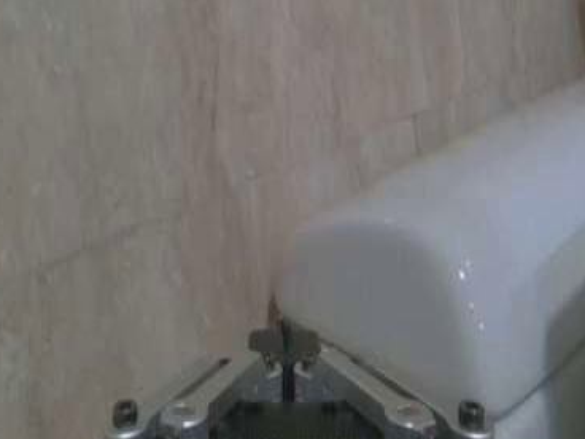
Prompt: Estimate the distance between the camera and the point at (162, 99). (in millimeters)
Response: ~312 mm

Prompt: Estimate the distance between the camera and the point at (566, 395). (in millimeters)
Response: ~255 mm

Prompt: Estimate the distance between the camera and the point at (240, 124). (in millimeters)
Response: ~350 mm

Prompt: Estimate the distance between the camera and the point at (204, 401). (in millimeters)
Response: ~132 mm

Prompt: Estimate the distance between the camera and the point at (107, 295). (in millimeters)
Response: ~300 mm

Prompt: Estimate the distance between the camera and the point at (51, 8). (in millimeters)
Response: ~266 mm

